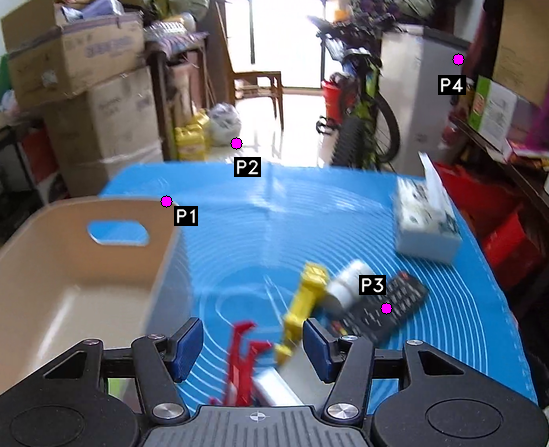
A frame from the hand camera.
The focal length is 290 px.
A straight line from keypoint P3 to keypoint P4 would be 1.366 m long.
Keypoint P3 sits 0.294 m from the camera.
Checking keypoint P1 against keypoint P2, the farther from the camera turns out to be keypoint P2.
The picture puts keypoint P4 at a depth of 1.035 m.
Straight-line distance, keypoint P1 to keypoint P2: 1.662 m.
